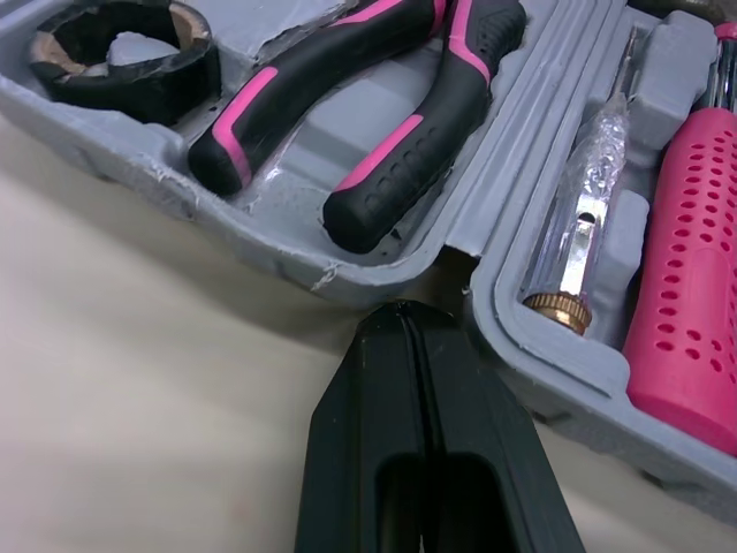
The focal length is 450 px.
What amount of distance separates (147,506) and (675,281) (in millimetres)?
109

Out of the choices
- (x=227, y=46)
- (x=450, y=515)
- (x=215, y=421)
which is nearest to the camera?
(x=450, y=515)

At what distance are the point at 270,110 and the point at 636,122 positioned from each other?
9.5 cm

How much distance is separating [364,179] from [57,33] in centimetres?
7.7

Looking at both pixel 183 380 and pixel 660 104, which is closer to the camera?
pixel 183 380

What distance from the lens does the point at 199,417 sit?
8.3cm

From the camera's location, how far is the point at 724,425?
0.233ft

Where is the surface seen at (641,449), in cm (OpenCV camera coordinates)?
(4.7, 2.8, 7.5)

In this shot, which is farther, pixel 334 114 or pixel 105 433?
pixel 334 114

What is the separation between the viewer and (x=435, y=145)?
9.6 cm

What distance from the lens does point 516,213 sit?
0.296ft

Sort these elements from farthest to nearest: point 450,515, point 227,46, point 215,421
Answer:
point 227,46, point 215,421, point 450,515

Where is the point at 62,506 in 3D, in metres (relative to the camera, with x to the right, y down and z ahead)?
(-0.050, 0.038, 0.076)

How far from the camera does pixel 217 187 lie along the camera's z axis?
96 millimetres

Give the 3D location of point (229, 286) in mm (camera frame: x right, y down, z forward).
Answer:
(-28, 1, 94)

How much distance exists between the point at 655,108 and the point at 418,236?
7.9 centimetres

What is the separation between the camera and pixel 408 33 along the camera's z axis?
0.122 meters

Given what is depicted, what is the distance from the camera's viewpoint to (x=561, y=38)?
0.127m

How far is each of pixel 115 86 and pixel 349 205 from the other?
2.20 inches

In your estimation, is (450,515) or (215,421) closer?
(450,515)

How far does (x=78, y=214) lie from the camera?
95 mm

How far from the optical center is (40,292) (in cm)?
8.9
